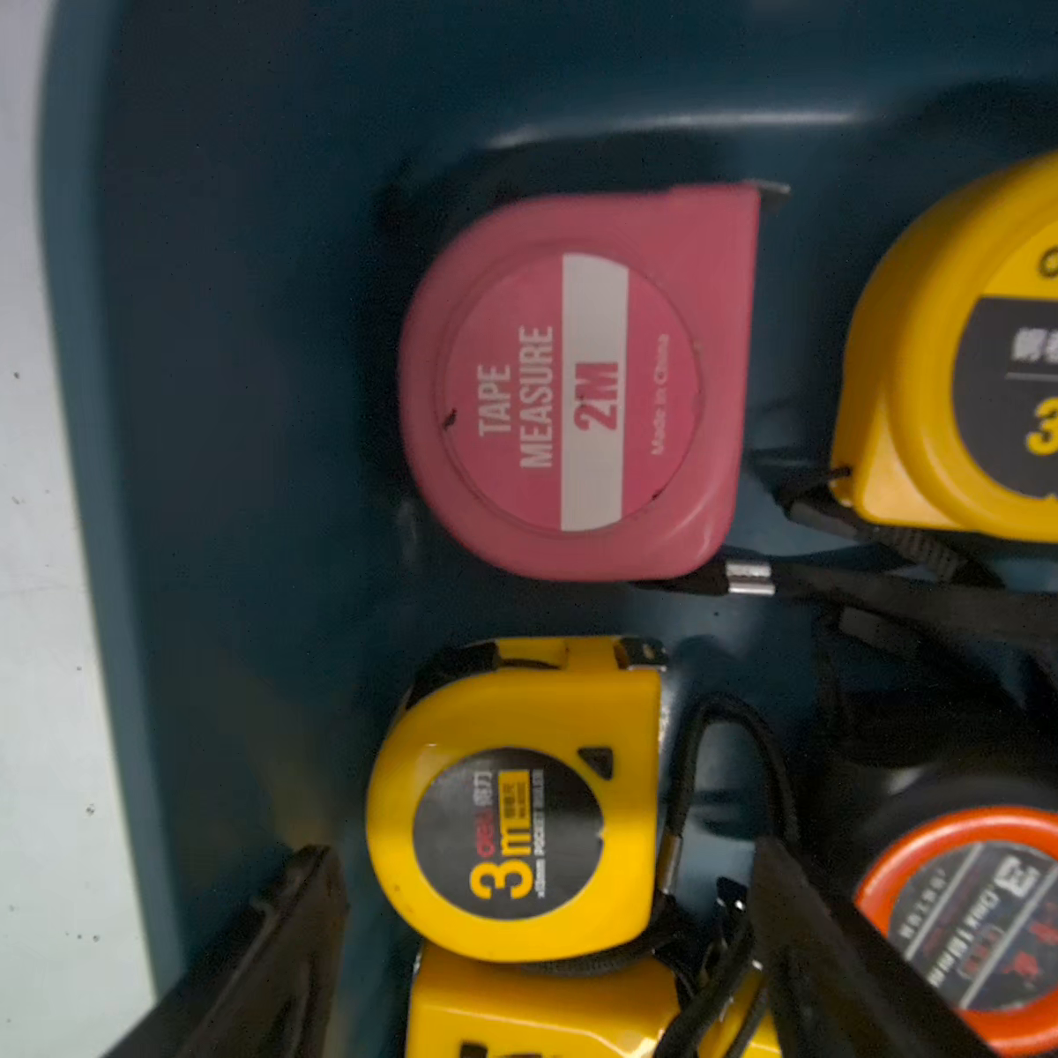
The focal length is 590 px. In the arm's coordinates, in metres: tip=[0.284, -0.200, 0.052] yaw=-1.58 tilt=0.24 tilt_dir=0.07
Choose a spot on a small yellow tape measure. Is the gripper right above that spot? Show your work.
Small yellow tape measure: pixel (524, 824)
Where the gripper would land: (524, 839)
Gap right in the image ≈ 0.000 m
Gap up in the image ≈ 0.002 m
Image right, in the arm's axes = (cos(yaw), sin(yaw)) = (cos(-1.58), sin(-1.58)) = (-0.009, -1.000)
Image up, in the arm's axes = (-sin(yaw), cos(yaw)) = (1.000, -0.009)
Move = gap right · image right + gap up · image up = 0.000 · (-0.009, -1.000) + 0.002 · (1.000, -0.009) = (0.002, 0.000) m
Goal = tip + move = (0.284, -0.200) + (0.002, 0.000) = (0.286, -0.200) m
Distance to move = √(0.002² + 0.000²) = 0.002 m
Lined up (within 0.02 m)? 0.002 < 0.02, so yes
